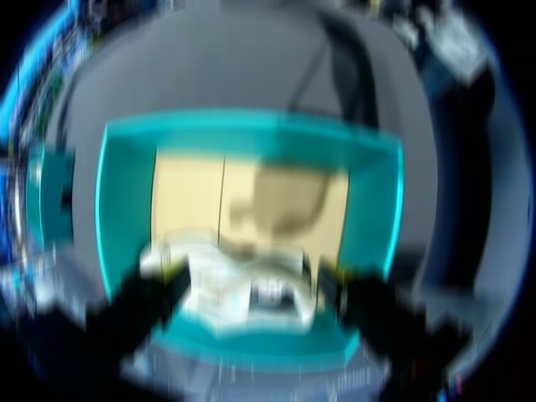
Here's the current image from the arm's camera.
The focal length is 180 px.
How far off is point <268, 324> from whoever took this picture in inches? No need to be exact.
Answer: It's about 8 in away.
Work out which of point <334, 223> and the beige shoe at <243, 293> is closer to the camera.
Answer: The beige shoe at <243, 293> is nearer.
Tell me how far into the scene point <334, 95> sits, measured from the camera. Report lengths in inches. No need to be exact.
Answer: It's about 11 in away.
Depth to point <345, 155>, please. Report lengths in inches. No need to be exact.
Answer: Somewhere near 8 in.
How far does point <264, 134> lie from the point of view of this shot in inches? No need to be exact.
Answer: 7 in or so.
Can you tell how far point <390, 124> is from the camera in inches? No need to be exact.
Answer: Around 11 in.
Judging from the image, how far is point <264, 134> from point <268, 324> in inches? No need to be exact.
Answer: Close to 9 in.
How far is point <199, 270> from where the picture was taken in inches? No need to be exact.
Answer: The camera is 9 in from point <199, 270>.
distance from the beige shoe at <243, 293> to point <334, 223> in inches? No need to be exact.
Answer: Approximately 7 in.
